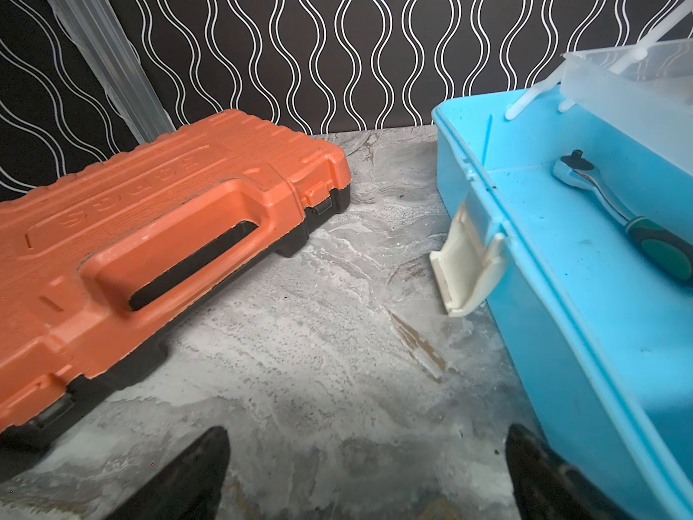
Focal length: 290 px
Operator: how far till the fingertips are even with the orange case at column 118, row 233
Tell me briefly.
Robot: Something like 10.4 centimetres.
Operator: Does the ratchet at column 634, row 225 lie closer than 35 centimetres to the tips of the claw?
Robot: Yep.
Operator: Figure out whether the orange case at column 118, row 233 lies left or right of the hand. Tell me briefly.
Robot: Going by the photo, left.
